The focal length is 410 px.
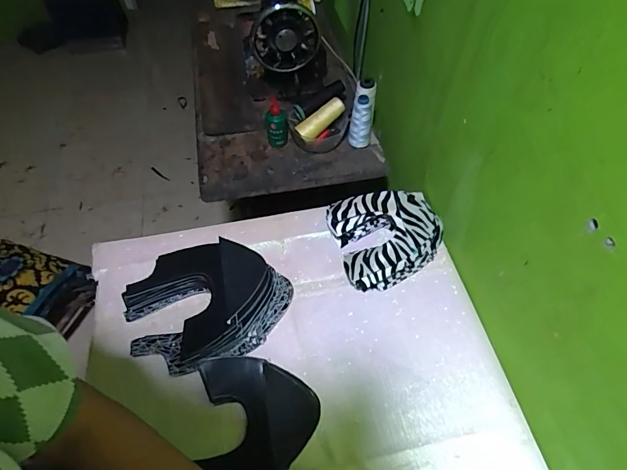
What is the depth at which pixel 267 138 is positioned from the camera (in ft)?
2.878

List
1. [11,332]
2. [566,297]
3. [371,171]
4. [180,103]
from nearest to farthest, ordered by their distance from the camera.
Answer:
[11,332] → [566,297] → [371,171] → [180,103]

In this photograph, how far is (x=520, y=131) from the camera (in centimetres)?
50.6

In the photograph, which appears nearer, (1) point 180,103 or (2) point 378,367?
(2) point 378,367

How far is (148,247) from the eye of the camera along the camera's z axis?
73.1cm

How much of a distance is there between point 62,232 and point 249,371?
1.556 metres

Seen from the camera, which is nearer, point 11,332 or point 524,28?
point 11,332

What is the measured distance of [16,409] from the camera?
0.871 feet

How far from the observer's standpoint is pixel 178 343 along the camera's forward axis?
2.065 ft

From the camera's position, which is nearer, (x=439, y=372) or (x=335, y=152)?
(x=439, y=372)

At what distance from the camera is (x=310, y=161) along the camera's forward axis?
0.880 meters

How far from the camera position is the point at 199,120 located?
953mm

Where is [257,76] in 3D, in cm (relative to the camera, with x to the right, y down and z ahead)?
(-13.8, -38.6, 99.9)

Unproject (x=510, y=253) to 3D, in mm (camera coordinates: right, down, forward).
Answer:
(265, 25, 560)

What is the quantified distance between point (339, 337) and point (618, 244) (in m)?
0.392

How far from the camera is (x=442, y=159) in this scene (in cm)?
76.0

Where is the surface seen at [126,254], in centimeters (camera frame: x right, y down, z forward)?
(-33.2, 3.4, 72.6)

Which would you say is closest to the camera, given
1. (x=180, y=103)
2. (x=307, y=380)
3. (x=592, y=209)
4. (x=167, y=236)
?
(x=592, y=209)

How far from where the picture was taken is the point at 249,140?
905 mm

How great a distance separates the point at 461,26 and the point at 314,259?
0.431m

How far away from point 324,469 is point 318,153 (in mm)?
594

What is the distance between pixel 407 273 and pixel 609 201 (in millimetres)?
354

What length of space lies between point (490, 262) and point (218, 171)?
55.5 cm
